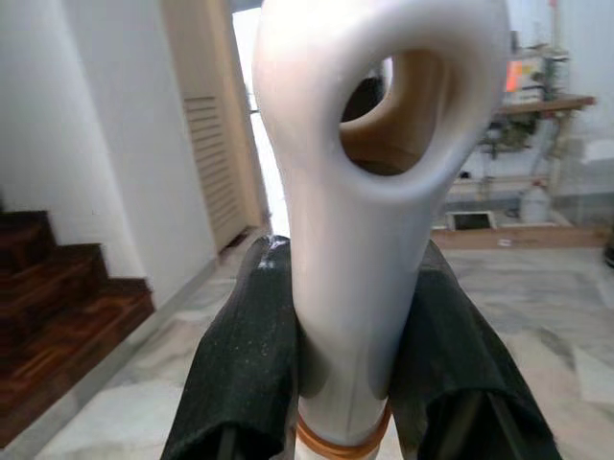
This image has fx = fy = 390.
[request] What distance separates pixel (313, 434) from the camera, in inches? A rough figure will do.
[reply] About 3 inches.
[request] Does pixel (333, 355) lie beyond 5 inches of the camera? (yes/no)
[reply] no
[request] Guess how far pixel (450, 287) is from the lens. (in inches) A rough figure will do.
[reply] The depth is 3 inches.
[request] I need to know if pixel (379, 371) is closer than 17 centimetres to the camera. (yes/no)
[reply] yes
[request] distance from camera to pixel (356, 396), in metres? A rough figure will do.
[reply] Roughly 0.07 metres.
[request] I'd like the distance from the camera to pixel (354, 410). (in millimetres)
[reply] About 78 millimetres from the camera.
